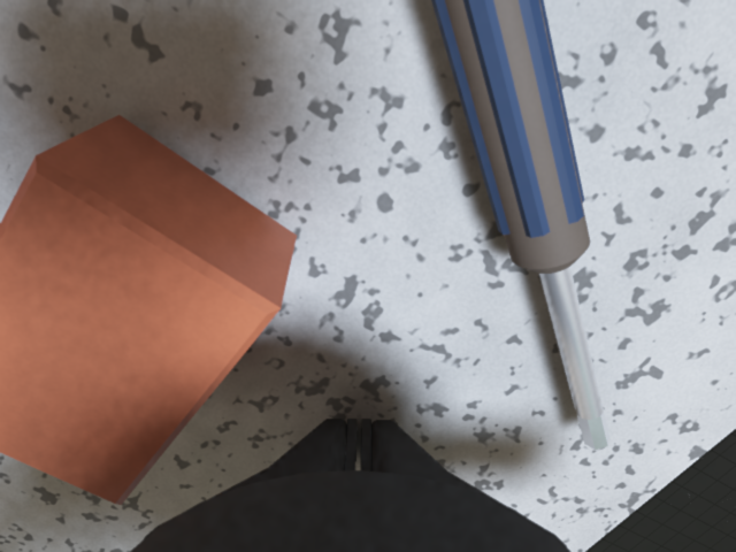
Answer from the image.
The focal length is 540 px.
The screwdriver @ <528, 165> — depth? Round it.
9 centimeters
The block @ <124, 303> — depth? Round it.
8 centimeters
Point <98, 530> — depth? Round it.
14 centimeters
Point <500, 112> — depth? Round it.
8 centimeters
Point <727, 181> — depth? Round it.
11 centimeters
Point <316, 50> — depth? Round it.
9 centimeters
